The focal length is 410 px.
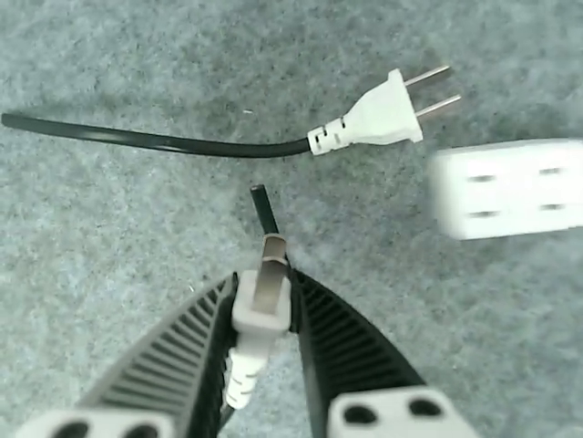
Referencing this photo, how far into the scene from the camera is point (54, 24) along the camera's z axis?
0.527 ft

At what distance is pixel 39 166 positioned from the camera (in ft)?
0.572

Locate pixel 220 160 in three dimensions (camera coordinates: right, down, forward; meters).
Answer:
(-0.027, -0.024, 0.164)

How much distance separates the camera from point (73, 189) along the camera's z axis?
0.175 m

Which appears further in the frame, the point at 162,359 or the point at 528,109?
the point at 528,109

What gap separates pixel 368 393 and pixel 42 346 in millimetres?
177

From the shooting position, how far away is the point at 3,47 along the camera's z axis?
16.5 centimetres

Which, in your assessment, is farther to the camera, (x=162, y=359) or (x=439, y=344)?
(x=439, y=344)

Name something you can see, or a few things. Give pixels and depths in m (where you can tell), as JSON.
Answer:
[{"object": "loose white plug", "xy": [383, 113], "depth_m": 0.145}, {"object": "white outlet socket", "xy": [510, 187]}, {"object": "white two-prong plug", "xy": [260, 315], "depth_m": 0.108}]

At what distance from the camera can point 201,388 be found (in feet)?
0.278

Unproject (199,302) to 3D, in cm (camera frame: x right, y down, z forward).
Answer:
(-2.4, 2.2, 11.0)

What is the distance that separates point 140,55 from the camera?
0.159m

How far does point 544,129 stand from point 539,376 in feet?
0.327

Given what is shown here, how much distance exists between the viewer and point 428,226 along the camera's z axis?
161 mm

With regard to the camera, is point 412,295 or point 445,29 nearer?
point 445,29

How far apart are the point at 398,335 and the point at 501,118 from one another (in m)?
0.093

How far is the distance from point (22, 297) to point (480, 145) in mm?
206

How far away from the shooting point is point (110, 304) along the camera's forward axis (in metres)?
0.185
